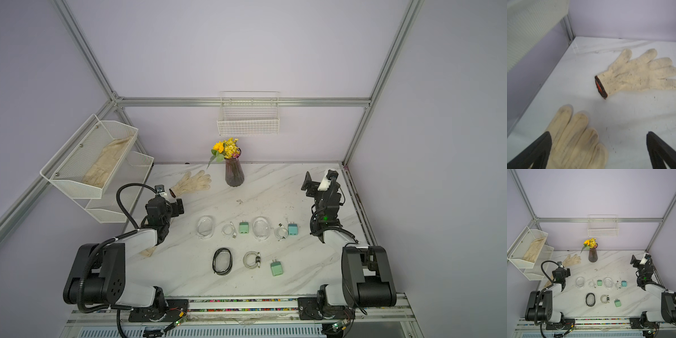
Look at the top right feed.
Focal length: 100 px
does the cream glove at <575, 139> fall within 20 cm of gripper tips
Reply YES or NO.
YES.
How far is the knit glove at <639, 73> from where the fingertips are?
Around 20.6 cm.
